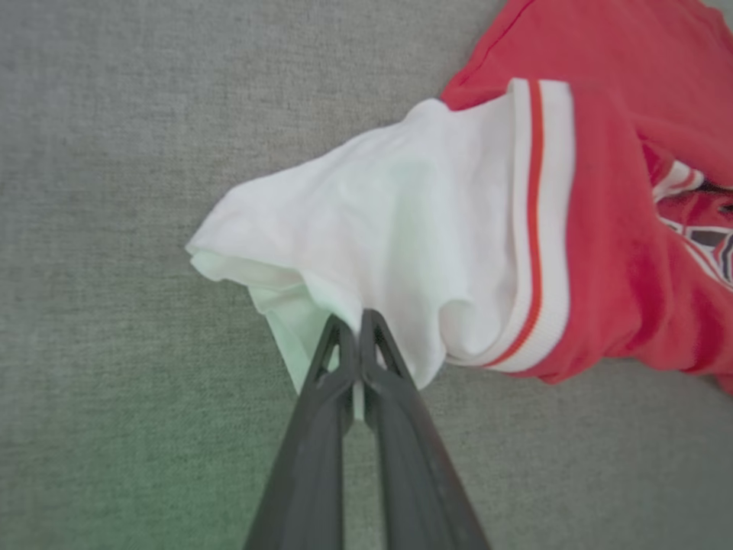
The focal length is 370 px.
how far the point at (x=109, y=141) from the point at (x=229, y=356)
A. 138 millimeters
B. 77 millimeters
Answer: B
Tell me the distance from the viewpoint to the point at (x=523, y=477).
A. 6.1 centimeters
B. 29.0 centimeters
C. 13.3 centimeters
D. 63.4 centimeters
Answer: C
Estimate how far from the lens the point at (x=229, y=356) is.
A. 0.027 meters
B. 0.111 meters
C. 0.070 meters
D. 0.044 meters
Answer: B
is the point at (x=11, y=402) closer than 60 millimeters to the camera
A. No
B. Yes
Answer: A
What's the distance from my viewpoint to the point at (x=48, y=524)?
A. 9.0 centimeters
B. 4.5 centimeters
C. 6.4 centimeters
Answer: A
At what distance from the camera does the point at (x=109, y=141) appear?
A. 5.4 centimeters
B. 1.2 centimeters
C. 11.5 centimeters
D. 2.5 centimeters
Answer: C
